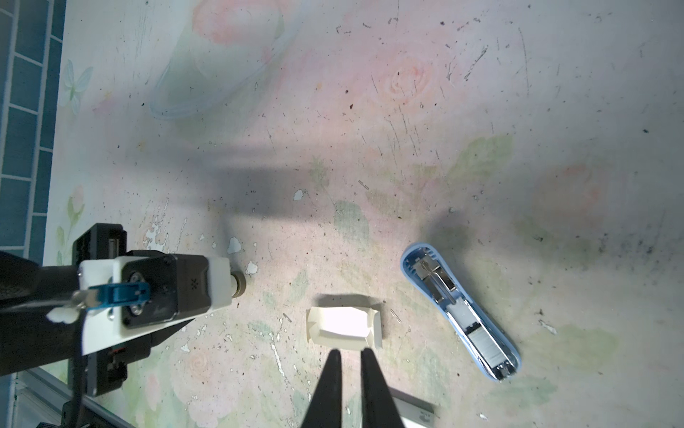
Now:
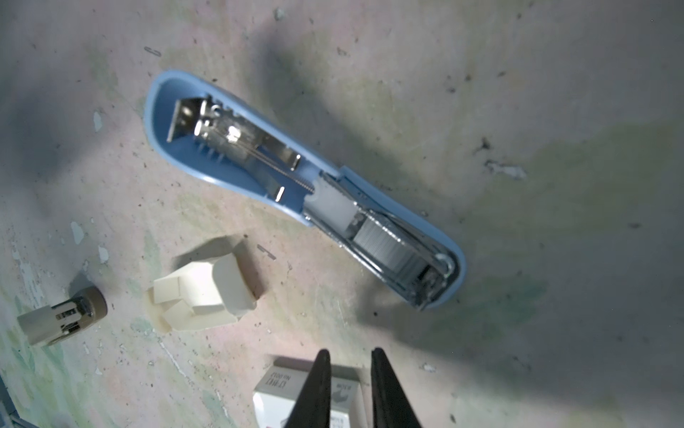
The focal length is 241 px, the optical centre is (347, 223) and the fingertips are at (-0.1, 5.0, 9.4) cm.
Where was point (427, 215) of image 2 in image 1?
[504, 333]
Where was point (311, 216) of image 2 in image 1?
[450, 315]
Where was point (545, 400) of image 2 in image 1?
out of view
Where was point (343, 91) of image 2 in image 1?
[475, 258]
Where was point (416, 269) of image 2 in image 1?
[498, 360]
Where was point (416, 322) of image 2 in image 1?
[482, 387]
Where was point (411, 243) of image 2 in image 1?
[501, 347]
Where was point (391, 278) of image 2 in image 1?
[482, 361]
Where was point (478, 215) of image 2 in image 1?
[530, 342]
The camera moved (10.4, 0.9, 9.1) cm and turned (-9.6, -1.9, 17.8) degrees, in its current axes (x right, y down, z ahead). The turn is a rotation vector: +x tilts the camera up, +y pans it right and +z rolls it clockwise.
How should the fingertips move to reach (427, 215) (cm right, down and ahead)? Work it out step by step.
In image 1: (504, 333)
Lens distortion: small
Corrected for the turn = (504, 333) rotated by (9.6, 1.9, -17.8) degrees = (528, 238)
Disparity in x = 528 - 427 = 101 px
Pixels from centre = 528 - 347 = 181 px
Depth = (focal length * move right - pixels from centre * move ahead) / disparity = (241 * 10.4 - 181 * 9.1) / 101 = (2506.4 - 1647.1) / 101 = 859.3 / 101 = 8.5 cm
Right of the camera = (x - centre x) * depth / focal length = (427 - 347) * 8.5 / 241 = 2.8 cm
Down from the camera = (y - centre y) * depth / focal length = (215 - 223) * 8.5 / 241 = -0.3 cm
From the fingertips = (right, down, depth) - fingertips = (2.8, -0.3, 8.5) - (-0.1, 5.0, 9.4) = (2.9, -5.3, -0.9) cm
Between the fingers? no
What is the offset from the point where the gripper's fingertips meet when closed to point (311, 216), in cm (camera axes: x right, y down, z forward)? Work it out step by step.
In image 1: (450, 315)
Lens distortion: small
Corrected for the turn = (450, 315) rotated by (9.6, 1.9, -17.8) degrees = (472, 237)
Disparity in x = 472 - 311 = 161 px
Pixels from centre = 472 - 347 = 125 px
Depth = (focal length * move right - pixels from centre * move ahead) / disparity = (241 * 10.4 - 125 * 9.1) / 161 = (2506.4 - 1137.5) / 161 = 1368.9 / 161 = 8.5 cm
Right of the camera = (x - centre x) * depth / focal length = (311 - 347) * 8.5 / 241 = -1.3 cm
Down from the camera = (y - centre y) * depth / focal length = (216 - 223) * 8.5 / 241 = -0.2 cm
From the fingertips = (right, down, depth) - fingertips = (-1.3, -0.2, 8.5) - (-0.1, 5.0, 9.4) = (-1.2, -5.2, -0.9) cm
Between the fingers? no
